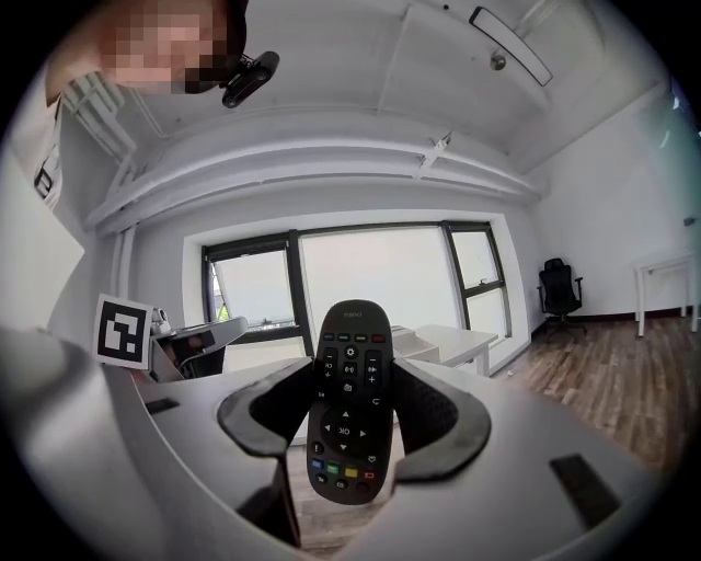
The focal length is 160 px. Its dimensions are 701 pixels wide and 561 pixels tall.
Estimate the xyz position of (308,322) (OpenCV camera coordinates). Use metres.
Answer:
(-0.375, 0.364, 1.332)

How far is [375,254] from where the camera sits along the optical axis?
1625 millimetres

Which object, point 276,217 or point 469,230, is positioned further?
point 469,230

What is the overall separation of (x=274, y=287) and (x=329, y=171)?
1.099 metres

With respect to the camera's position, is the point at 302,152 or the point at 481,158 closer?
the point at 302,152

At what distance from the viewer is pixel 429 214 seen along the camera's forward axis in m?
1.518

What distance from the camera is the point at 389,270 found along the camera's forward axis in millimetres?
1629

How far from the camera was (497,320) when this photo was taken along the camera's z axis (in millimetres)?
1815

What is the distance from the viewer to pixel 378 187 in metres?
1.345

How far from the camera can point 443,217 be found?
1.646m

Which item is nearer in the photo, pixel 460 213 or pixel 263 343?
pixel 263 343

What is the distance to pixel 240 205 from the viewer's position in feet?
3.654

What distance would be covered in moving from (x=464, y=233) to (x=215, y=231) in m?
2.638

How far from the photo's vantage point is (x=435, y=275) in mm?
1718

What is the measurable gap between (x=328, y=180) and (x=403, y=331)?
4.004 feet

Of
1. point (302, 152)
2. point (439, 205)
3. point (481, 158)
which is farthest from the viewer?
point (439, 205)

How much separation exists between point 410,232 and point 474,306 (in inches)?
47.49

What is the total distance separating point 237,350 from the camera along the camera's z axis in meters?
1.260

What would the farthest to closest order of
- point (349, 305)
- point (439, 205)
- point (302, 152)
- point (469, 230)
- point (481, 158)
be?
point (469, 230) > point (439, 205) > point (481, 158) > point (302, 152) > point (349, 305)

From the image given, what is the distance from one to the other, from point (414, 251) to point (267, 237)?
1483 millimetres

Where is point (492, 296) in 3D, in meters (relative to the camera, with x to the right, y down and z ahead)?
(1.865, 0.231, 1.831)

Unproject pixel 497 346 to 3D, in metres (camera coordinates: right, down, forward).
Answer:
(1.912, 0.896, 1.684)

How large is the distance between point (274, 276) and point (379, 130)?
4.699 ft
